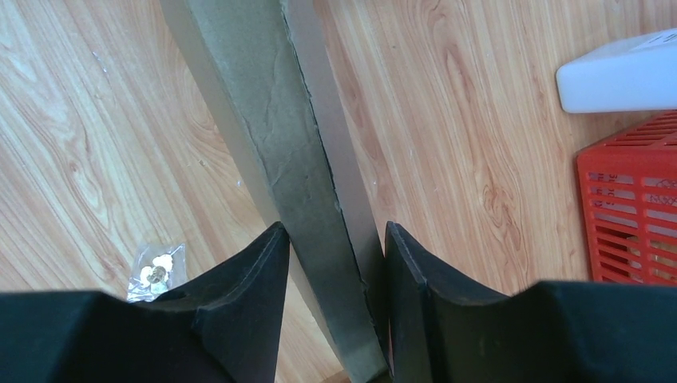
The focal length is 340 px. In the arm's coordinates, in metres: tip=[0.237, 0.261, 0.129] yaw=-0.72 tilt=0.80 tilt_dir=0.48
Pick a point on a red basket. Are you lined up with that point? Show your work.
Red basket: pixel (628, 163)
Going straight down, the gripper lands at: (321, 230)
Error right in the image ≈ 0.287 m
Error up in the image ≈ 0.017 m
Image right, in the arm's axes = (cos(yaw), sin(yaw)) = (cos(-0.72), sin(-0.72)) = (0.752, -0.659)
Image up, in the arm's axes = (-sin(yaw), cos(yaw)) = (0.659, 0.752)
Move = error right × image right + error up × image up = 0.287 × (0.752, -0.659) + 0.017 × (0.659, 0.752) = (0.227, -0.176) m
New position = tip + move = (0.237, 0.261) + (0.227, -0.176) = (0.464, 0.085) m
Length of the move = √(0.227² + (-0.176)²) = 0.287 m
Lined up (within 0.02 m)? 0.287 ≥ 0.02, so no
